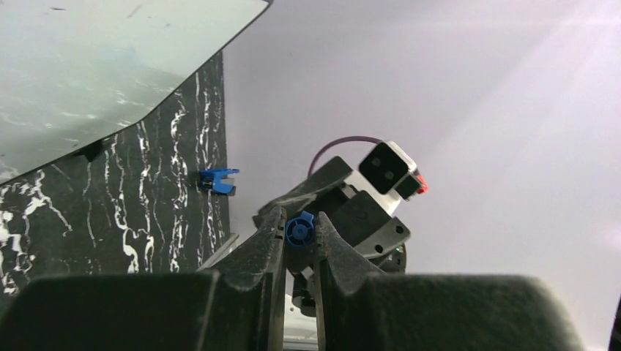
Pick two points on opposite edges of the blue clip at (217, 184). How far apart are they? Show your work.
Real size ≈ 4.9 cm
Edges: (217, 193), (219, 169)
Apparent size = √((219 − 217)² + (193 − 169)²) = 24 px
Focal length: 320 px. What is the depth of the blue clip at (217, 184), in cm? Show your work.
Depth = focal length × real size / apparent size = 320 × 4.9 / 24 = 65.3 cm
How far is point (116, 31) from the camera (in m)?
0.138
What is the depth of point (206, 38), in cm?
25.4
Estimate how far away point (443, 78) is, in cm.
72.1
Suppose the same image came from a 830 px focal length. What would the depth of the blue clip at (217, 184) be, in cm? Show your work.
Depth = focal length × real size / apparent size = 830 × 4.9 / 24 = 169.5 cm
